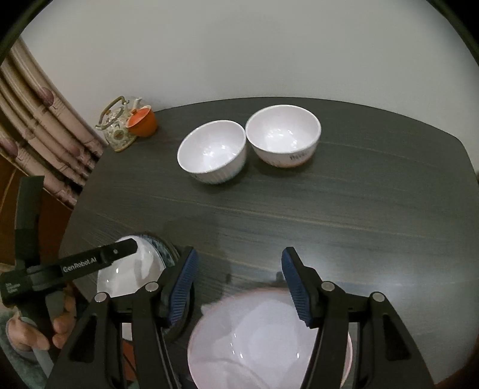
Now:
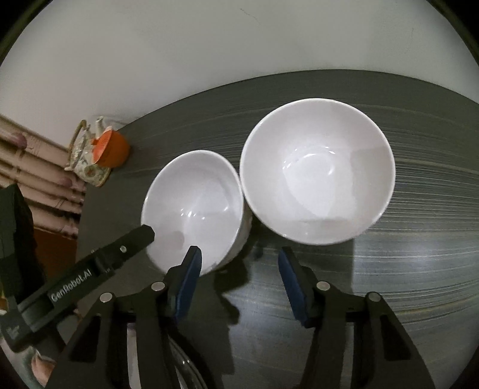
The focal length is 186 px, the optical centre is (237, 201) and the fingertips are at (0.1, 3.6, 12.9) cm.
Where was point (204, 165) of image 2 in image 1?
[222, 129]
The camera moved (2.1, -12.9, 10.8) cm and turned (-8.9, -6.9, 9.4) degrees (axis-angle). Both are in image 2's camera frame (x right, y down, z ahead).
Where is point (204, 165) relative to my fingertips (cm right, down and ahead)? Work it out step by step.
Same point in image 1: (222, 129)
Lens distortion: too large to triangulate
Depth ~ 16.4 cm
Right of the camera ~ -3.0 cm
Down from the camera ~ -3.3 cm
Offset = (right, down, depth) - fingertips = (-3.0, -3.3, 16.4) - (0.1, 3.6, 12.9) = (-3.1, -6.9, 3.5) cm
Is that point where the fingertips would close? no
